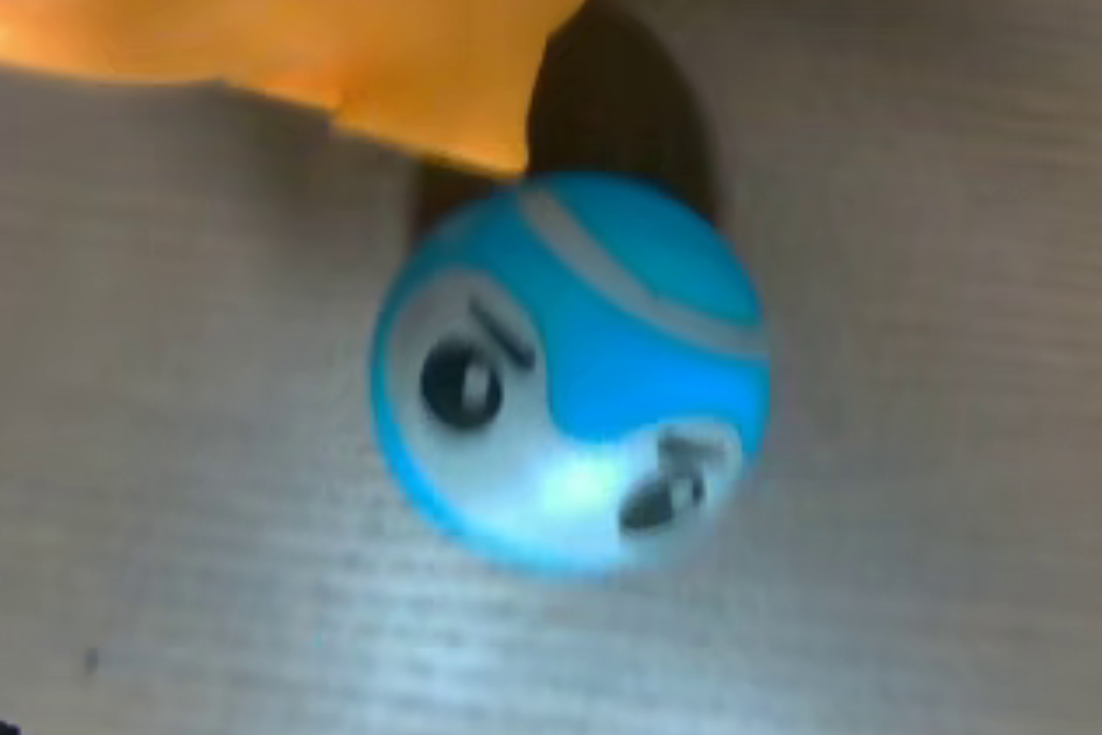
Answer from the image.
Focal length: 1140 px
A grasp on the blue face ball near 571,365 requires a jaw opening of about 5.3 cm.
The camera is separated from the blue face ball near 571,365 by 14.1 cm.
